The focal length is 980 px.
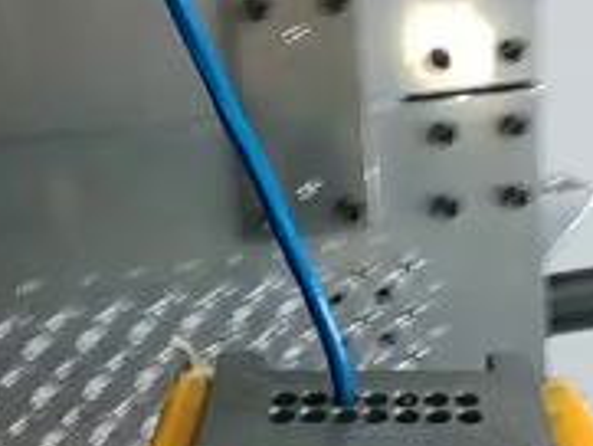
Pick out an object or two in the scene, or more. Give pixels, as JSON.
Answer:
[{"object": "blue cable", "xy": [224, 119]}, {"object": "black multi-hole connector", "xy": [371, 414]}]

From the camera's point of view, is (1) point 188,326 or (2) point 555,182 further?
(2) point 555,182

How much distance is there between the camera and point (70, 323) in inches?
15.60

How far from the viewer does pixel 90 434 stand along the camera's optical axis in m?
0.406

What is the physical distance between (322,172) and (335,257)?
1.42 inches

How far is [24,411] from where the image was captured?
0.400 m

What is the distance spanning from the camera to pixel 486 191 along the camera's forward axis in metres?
0.409

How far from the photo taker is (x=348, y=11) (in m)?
0.385

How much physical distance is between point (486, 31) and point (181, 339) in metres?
0.176

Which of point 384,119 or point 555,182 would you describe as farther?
point 555,182

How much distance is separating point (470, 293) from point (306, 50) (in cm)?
12.4

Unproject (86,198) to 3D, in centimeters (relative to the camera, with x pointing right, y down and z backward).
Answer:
(-8.1, -0.9, -38.8)

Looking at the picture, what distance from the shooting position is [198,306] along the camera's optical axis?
40.2 centimetres

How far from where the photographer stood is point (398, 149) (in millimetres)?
400

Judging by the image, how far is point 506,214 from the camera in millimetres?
412

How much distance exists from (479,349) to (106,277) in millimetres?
161

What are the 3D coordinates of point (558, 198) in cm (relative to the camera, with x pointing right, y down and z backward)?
(11.7, -1.1, -43.5)

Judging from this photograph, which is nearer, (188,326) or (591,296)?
(188,326)
